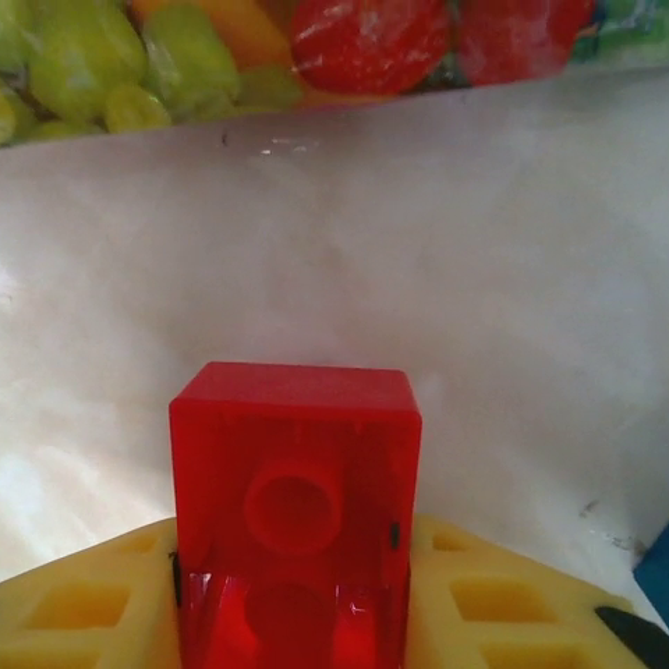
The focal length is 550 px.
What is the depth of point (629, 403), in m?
0.089
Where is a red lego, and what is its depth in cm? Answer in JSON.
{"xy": [296, 459], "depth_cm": 6.7}
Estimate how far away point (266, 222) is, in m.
0.094
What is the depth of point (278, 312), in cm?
9.7
